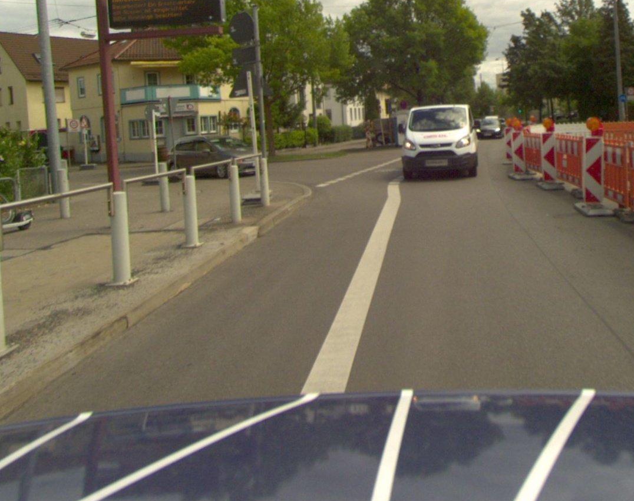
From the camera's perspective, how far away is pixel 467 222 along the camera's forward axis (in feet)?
27.3

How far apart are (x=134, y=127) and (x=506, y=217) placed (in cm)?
3394

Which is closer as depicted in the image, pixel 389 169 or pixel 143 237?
pixel 143 237

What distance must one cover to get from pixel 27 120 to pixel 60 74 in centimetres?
453

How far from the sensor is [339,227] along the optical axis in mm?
8835

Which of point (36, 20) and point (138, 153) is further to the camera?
point (138, 153)

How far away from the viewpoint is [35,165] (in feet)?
52.8

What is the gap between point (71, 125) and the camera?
45755mm

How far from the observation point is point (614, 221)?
7.35 m

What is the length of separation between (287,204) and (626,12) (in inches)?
2004

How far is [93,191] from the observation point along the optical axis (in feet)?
67.4

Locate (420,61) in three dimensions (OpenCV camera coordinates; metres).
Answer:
(6.13, -10.93, 29.80)

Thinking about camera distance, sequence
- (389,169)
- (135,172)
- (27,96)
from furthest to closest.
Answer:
(27,96)
(135,172)
(389,169)

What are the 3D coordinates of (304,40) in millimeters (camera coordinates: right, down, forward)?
(-630, -10284, 25731)

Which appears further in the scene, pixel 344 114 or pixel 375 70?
pixel 344 114

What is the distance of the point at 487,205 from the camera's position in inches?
385

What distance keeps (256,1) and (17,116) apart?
29820 millimetres

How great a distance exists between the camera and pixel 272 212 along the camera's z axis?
32.3 feet

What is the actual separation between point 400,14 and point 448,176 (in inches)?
708

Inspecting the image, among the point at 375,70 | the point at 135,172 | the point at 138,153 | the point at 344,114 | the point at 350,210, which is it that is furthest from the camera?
the point at 344,114

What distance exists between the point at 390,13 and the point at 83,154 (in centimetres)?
2505

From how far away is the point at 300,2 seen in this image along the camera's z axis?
80.3 feet

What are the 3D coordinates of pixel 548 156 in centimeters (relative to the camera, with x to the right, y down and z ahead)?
(486, -184, 1049)
